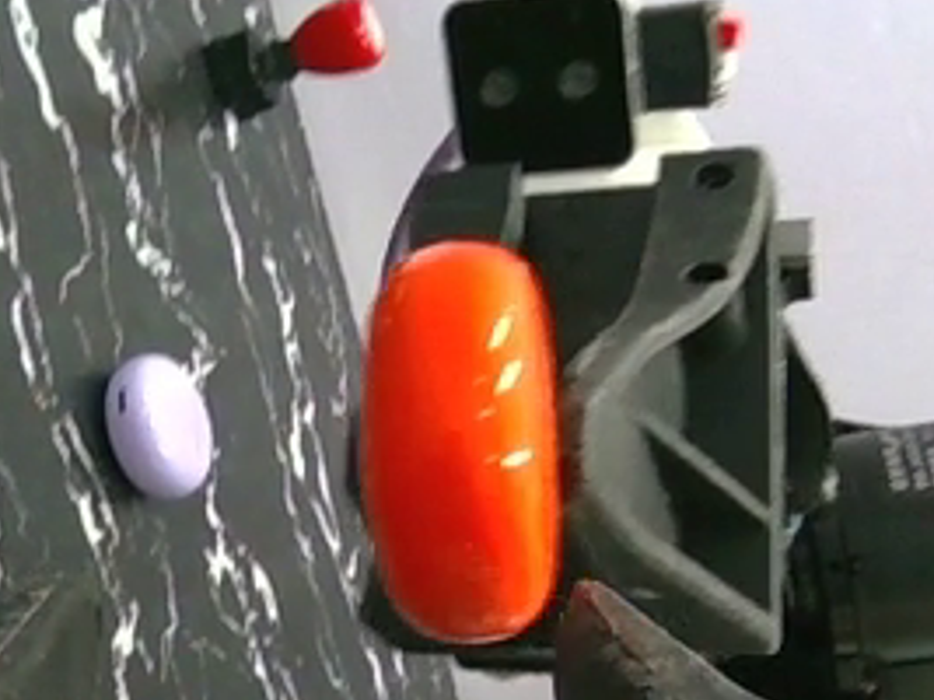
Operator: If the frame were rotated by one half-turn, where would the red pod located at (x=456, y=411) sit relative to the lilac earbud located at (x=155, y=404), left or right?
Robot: Left.
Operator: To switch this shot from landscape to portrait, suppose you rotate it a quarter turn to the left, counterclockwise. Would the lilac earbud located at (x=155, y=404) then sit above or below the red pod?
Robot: Below.
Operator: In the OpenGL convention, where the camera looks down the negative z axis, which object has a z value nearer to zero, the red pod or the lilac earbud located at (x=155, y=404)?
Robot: The red pod.
